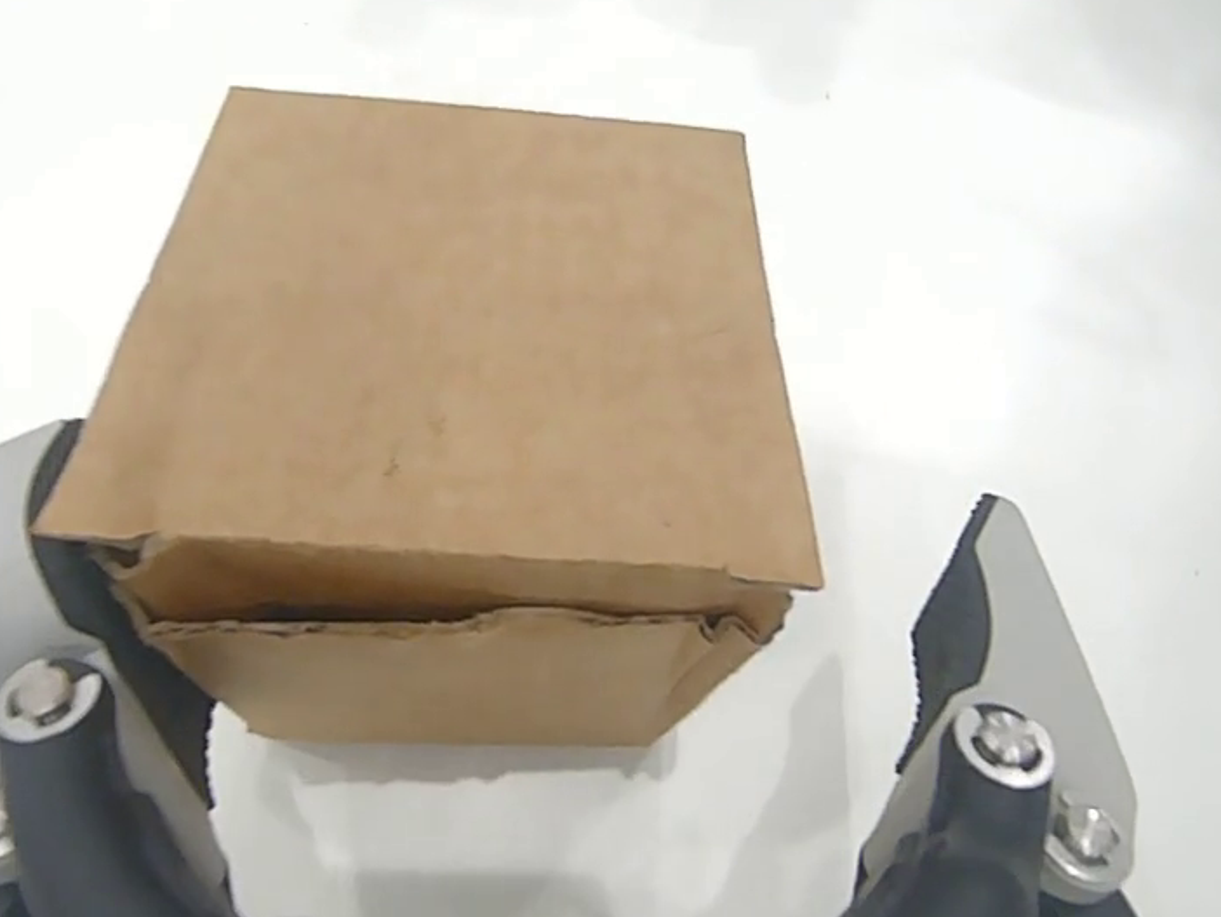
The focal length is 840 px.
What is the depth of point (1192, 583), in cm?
18.3
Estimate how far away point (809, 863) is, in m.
0.154
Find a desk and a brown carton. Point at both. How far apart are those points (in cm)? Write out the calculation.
Desk: pixel (1013, 51), depth ≈ 26.7 cm
Brown carton: pixel (439, 383), depth ≈ 9.6 cm
Offset across the image ≈ 21.0 cm
Depth offset = 26.7 - 9.6 = 17.1 cm
Straight-line distance = sqrt(offset across the image^2 + depth offset^2) = sqrt(21.0^2 + 17.1^2) = 27.1 cm
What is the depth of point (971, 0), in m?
0.278
